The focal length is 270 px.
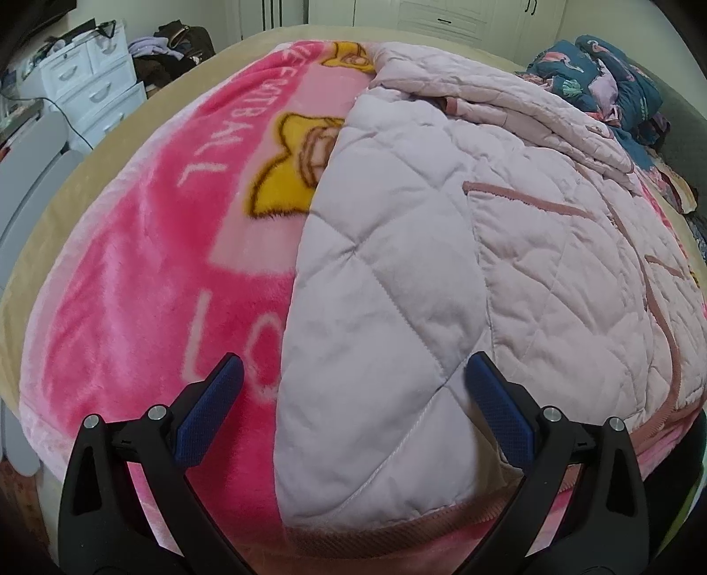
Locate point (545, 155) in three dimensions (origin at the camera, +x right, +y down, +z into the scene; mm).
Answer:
(223, -145, 231)

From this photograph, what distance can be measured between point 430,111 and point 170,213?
260mm

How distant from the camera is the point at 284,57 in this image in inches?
13.87

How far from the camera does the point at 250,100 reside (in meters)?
0.28

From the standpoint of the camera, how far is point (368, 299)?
107 mm

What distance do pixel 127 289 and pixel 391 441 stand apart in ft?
0.57

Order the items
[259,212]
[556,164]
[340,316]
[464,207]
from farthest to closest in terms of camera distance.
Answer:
[556,164]
[259,212]
[464,207]
[340,316]

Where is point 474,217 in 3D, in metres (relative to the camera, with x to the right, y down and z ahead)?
(0.070, -0.037, 0.145)

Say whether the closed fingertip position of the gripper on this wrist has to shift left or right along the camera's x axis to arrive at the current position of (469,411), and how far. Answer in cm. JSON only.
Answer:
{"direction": "right", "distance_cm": 4.7}

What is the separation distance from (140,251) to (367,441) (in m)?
0.18

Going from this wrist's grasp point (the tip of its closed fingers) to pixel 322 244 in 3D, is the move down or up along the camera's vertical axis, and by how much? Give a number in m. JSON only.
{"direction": "up", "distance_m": 0.051}

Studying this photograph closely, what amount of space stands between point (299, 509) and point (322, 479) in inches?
0.72

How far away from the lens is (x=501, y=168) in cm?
18.4

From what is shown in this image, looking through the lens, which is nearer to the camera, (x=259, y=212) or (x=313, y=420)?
(x=313, y=420)

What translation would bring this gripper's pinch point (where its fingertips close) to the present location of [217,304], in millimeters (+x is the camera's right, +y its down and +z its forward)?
(-72, -22, 2)

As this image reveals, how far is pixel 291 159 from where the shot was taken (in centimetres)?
20.8

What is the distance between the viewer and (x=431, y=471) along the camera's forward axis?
7.7 cm

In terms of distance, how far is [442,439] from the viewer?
8.4 centimetres

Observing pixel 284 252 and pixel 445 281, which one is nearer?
pixel 445 281

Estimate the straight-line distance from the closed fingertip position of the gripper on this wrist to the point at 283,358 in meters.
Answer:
0.04

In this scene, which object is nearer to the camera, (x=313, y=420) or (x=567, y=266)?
(x=313, y=420)

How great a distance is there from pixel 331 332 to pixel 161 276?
0.391 ft

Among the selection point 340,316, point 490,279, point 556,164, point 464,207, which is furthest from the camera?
point 556,164

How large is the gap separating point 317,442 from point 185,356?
0.278 feet

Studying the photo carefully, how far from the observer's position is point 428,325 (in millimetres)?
104

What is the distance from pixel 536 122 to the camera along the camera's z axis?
0.24 meters

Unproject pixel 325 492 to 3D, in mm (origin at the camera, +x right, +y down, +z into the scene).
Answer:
(-9, 70, 70)
